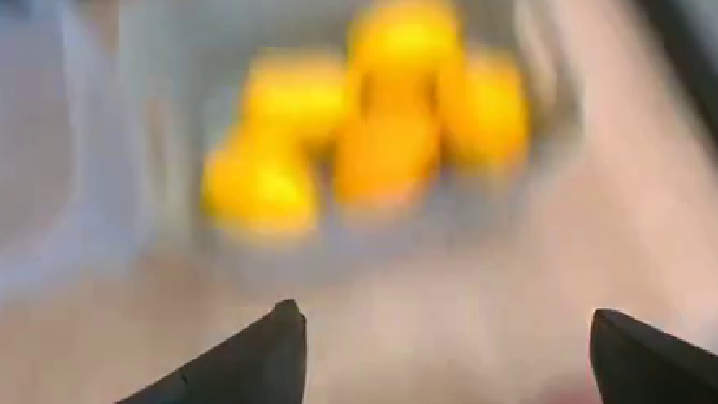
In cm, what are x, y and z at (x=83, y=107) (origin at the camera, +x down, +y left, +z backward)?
(-5.7, 16.8, -34.6)

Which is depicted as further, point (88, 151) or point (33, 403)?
point (88, 151)

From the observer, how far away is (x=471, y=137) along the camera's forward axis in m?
0.261

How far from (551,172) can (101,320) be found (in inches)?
10.38

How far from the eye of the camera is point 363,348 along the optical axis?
0.901ft

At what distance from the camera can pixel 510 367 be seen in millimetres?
262

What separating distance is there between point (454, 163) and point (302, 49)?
0.122 metres

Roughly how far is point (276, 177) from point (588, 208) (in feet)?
0.562

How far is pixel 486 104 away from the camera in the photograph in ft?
0.863

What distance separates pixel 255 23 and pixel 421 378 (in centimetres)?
21.3

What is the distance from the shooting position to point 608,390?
0.093m

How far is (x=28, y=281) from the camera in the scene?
0.308 metres

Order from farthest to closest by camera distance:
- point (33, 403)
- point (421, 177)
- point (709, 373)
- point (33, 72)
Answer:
point (33, 72), point (33, 403), point (421, 177), point (709, 373)

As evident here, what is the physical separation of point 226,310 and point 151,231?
0.066 meters

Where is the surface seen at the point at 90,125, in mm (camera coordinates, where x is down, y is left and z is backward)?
(-46, 163, -341)

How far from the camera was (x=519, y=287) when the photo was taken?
27.6cm

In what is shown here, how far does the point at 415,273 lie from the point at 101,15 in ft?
0.885

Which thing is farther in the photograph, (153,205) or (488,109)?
(153,205)

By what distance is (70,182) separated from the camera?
0.328 meters

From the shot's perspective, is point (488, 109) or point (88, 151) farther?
point (88, 151)

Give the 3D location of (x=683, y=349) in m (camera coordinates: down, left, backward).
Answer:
(0.024, -0.053, -0.080)

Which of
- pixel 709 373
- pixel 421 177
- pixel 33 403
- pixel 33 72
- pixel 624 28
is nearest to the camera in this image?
pixel 709 373

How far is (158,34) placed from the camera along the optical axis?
1.183ft
